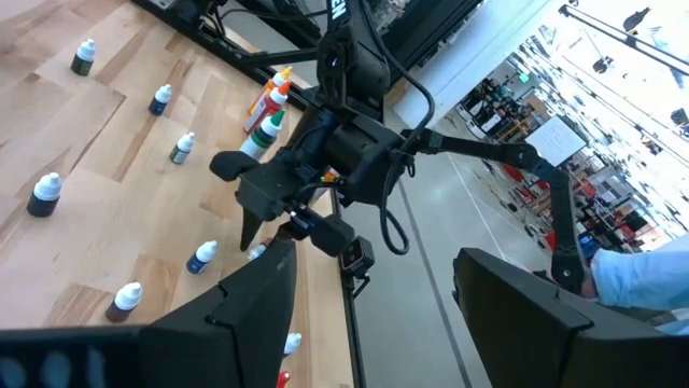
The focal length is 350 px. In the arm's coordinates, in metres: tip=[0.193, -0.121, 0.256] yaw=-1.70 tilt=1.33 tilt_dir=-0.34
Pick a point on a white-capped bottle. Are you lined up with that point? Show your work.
White-capped bottle: pixel (185, 143)
Spot straight below the gripper: below the image
Error right in the image ≈ -0.079 m
Error up in the image ≈ 0.309 m
Image right, in the arm's axes = (cos(yaw), sin(yaw)) = (cos(-1.70), sin(-1.70)) = (-0.129, -0.992)
Image up, in the arm's axes = (-sin(yaw), cos(yaw)) = (0.992, -0.129)
Move = error right × image right + error up × image up = -0.079 × (-0.129, -0.992) + 0.309 × (0.992, -0.129) = (0.317, 0.039) m
Target = tip + move = (0.193, -0.121) + (0.317, 0.039) = (0.510, -0.082) m
Distance to move = √(0.317² + 0.039²) = 0.319 m
Lined up (within 0.02 m)? 0.319 ≥ 0.02, so no
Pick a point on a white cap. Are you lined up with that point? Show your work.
White cap: pixel (46, 189)
Spot straight below the gripper: below the image
Error right in the image ≈ -0.144 m
Error up in the image ≈ 0.156 m
Image right, in the arm's axes = (cos(yaw), sin(yaw)) = (cos(-1.70), sin(-1.70)) = (-0.129, -0.992)
Image up, in the arm's axes = (-sin(yaw), cos(yaw)) = (0.992, -0.129)
Move = error right × image right + error up × image up = -0.144 × (-0.129, -0.992) + 0.156 × (0.992, -0.129) = (0.173, 0.123) m
Target = tip + move = (0.193, -0.121) + (0.173, 0.123) = (0.366, 0.002) m
Distance to move = √(0.173² + 0.123²) = 0.212 m
Lined up (within 0.02 m)? 0.212 ≥ 0.02, so no
